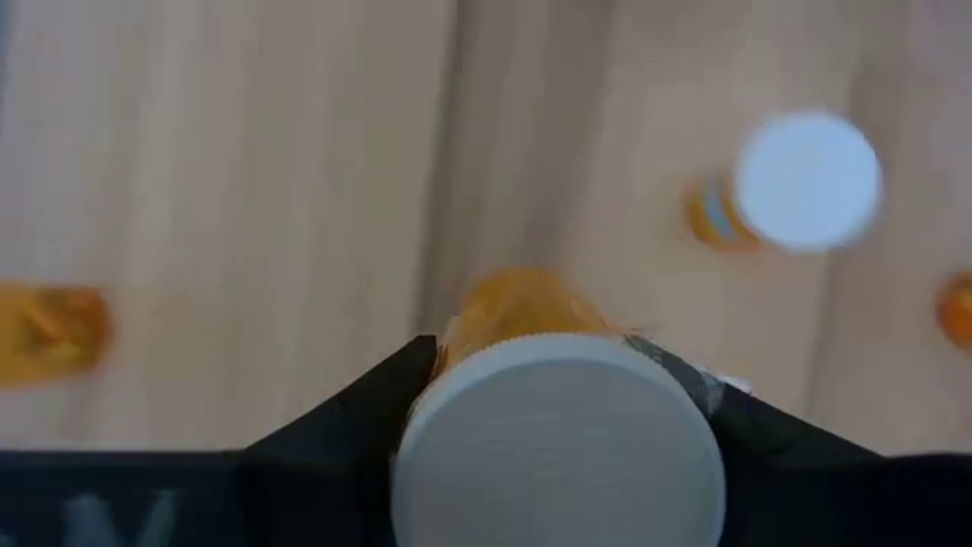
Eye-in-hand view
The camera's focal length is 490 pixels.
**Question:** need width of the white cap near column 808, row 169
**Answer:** 4.6cm

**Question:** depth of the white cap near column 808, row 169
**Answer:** 16.2cm

